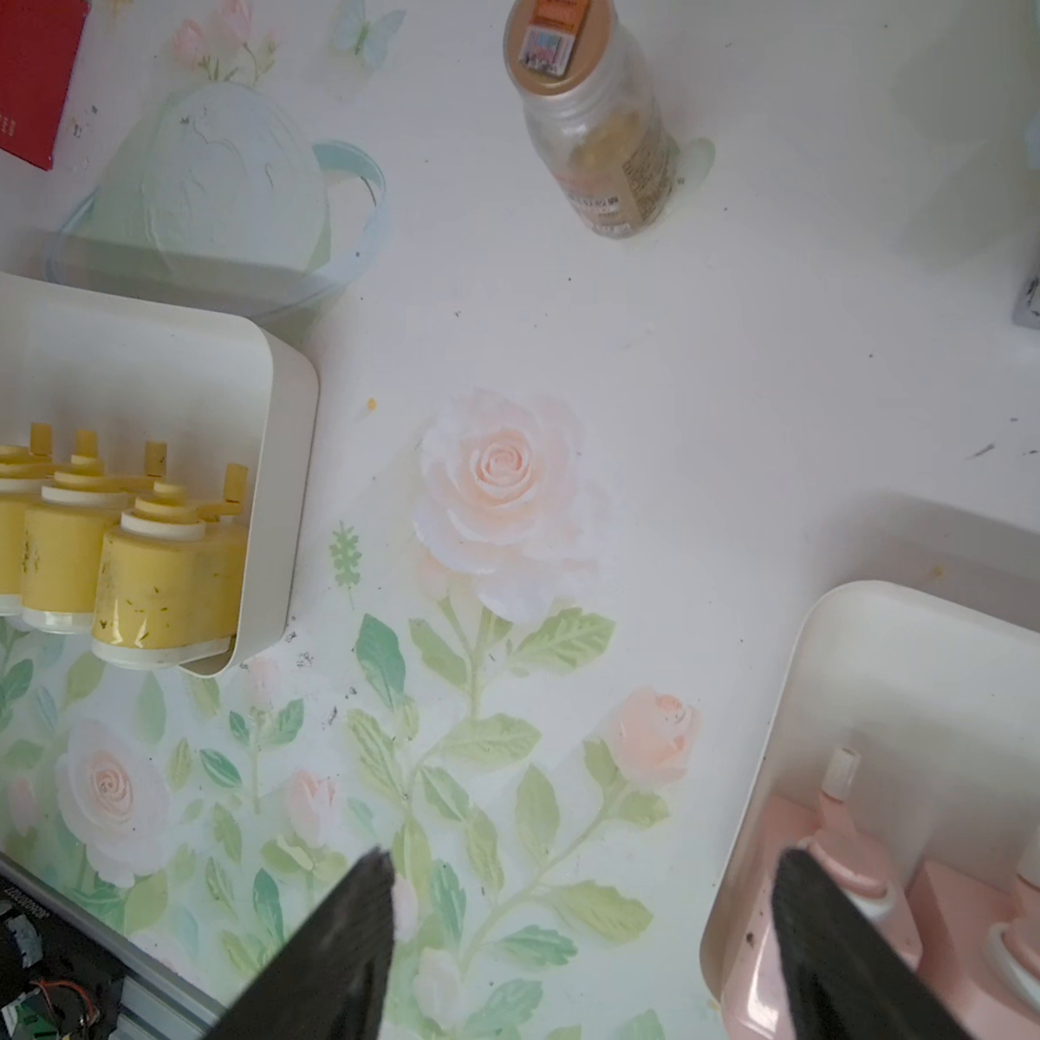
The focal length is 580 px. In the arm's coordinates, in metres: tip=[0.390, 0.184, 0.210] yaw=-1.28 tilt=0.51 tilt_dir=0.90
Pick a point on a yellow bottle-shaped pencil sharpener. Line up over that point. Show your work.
Yellow bottle-shaped pencil sharpener: pixel (174, 550)
Where the gripper would land: (710, 632)
Offset right in the picture ≈ -0.251 m
Offset up in the picture ≈ 0.037 m
Picture right, in the arm's axes = (cos(yaw), sin(yaw)) = (cos(-1.28), sin(-1.28)) = (0.287, -0.958)
Picture up, in the arm's axes = (-sin(yaw), cos(yaw)) = (0.958, 0.287)
Move = offset right * picture right + offset up * picture up = -0.251 * (0.287, -0.958) + 0.037 * (0.958, 0.287) = (-0.037, 0.251) m
Goal = tip + move = (0.390, 0.184) + (-0.037, 0.251) = (0.353, 0.435) m
Length of the move = sqrt((-0.037)^2 + 0.251^2) = 0.254 m
Lined up to begin with (within 0.02 m)? 0.254 >= 0.02, so no
